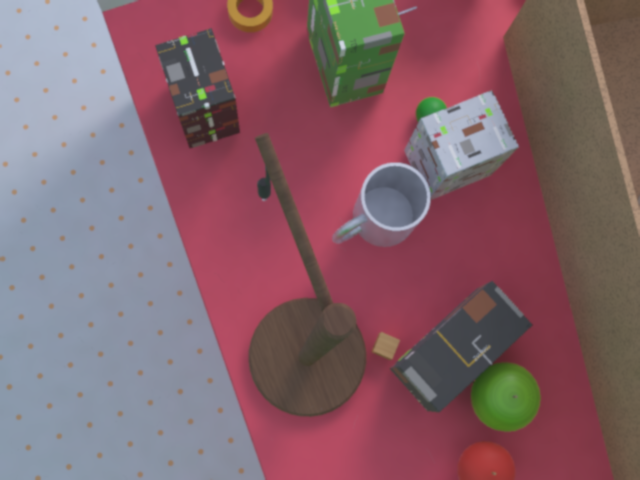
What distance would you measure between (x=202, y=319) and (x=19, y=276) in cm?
34.5

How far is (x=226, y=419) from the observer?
5.314 feet

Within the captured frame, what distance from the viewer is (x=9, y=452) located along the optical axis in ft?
5.221

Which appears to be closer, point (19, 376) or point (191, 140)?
point (191, 140)

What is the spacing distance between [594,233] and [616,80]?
0.248 metres

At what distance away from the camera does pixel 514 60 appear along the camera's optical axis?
1.029 m

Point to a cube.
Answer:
(385,346)

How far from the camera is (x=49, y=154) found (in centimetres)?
168.6

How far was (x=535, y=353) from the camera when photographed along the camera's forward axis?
0.992 metres

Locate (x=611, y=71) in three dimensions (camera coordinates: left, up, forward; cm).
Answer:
(-34.1, 19.7, 105.0)

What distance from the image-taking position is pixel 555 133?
946mm

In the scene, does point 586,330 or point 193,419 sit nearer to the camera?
point 586,330

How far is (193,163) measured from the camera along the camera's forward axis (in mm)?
1009

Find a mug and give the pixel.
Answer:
(389, 205)

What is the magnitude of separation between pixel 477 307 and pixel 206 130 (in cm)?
34.4

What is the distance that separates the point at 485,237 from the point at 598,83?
24.9cm

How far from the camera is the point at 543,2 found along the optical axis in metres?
0.909

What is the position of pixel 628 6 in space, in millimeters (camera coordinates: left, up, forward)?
(-351, 266, 1020)

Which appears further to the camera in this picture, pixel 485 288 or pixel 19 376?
pixel 19 376
